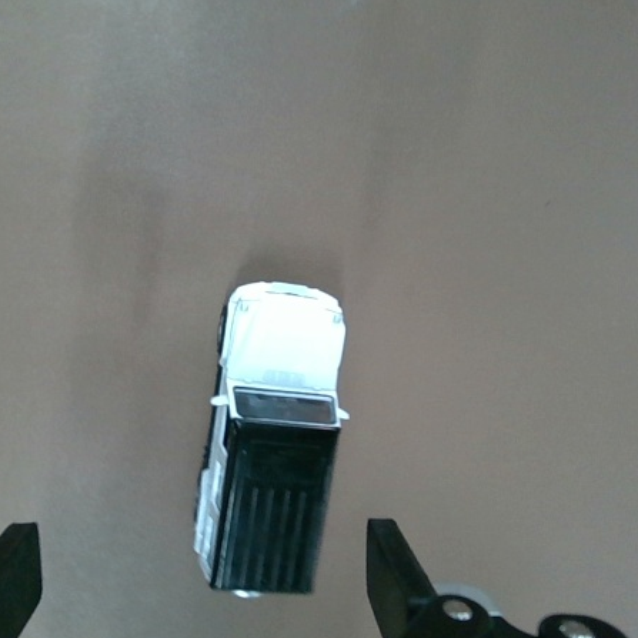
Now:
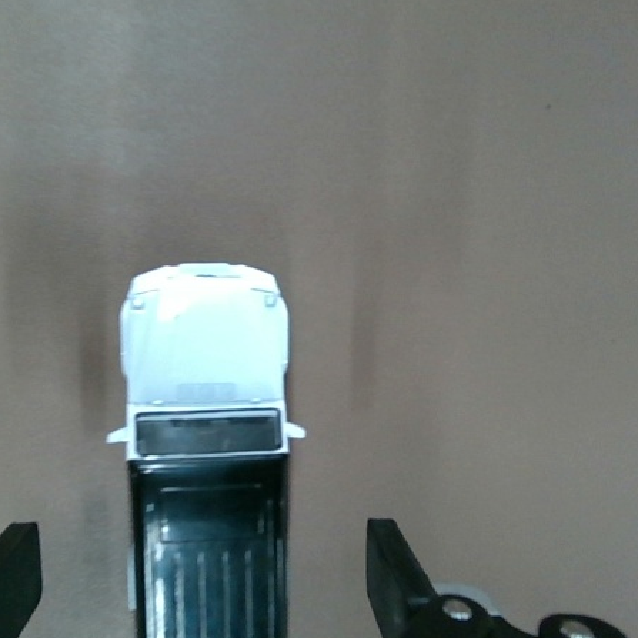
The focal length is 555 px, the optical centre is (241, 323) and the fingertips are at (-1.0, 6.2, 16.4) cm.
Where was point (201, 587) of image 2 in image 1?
[266, 511]
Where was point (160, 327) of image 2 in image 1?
[258, 327]
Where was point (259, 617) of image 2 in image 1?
[300, 537]
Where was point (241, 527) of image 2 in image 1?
[301, 474]
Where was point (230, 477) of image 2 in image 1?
[299, 439]
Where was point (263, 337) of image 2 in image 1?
[328, 344]
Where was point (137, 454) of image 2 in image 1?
[238, 414]
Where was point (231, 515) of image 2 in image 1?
[295, 465]
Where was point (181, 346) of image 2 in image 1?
[271, 342]
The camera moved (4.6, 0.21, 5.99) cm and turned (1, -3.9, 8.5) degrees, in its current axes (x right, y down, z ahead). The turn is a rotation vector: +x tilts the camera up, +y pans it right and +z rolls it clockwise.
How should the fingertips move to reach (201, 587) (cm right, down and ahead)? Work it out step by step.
Match in image 1: (266, 511)
Lens distortion: small
Without the rotation = (266, 511) rotated by (-1, 3.9, -8.5) degrees = (333, 515)
Parallax in x = 333 - 201 = 132 px
Pixels from centre = 333 - 241 = 92 px
Depth = (focal length * move right - pixels from centre * move ahead) / parallax = (555 * 4.6 - 92 * 5.99) / 132 = (2553 - 551.08) / 132 = 2001.92 / 132 = 15.2 cm
Right of the camera = (x - centre x) * depth / focal length = (201 - 241) * 15.2 / 555 = -1.1 cm
Down from the camera = (y - centre y) * depth / focal length = (587 - 323) * 15.2 / 555 = 7.2 cm
From the fingertips = (right, down, depth) - fingertips = (-1.1, 7.2, 15.2) - (-1.0, 6.2, 16.4) = (-0.1, 1.0, -1.2) cm
Between the fingers? yes
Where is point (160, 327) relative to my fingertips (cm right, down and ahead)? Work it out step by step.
Match in image 1: (258, 327)
Lens distortion: small
Without the rotation = (258, 327) rotated by (-1, 3.9, -8.5) degrees = (297, 331)
Parallax in x = 297 - 160 = 137 px
Pixels from centre = 297 - 241 = 56 px
Depth = (focal length * move right - pixels from centre * move ahead) / parallax = (555 * 4.6 - 56 * 5.99) / 137 = (2553 - 335.44) / 137 = 2217.56 / 137 = 16.2 cm
Right of the camera = (x - centre x) * depth / focal length = (160 - 241) * 16.2 / 555 = -2.4 cm
Down from the camera = (y - centre y) * depth / focal length = (327 - 323) * 16.2 / 555 = 0.1 cm
From the fingertips = (right, down, depth) - fingertips = (-2.4, 0.1, 16.2) - (-1.0, 6.2, 16.4) = (-1.4, -6.1, -0.2) cm
Between the fingers? no
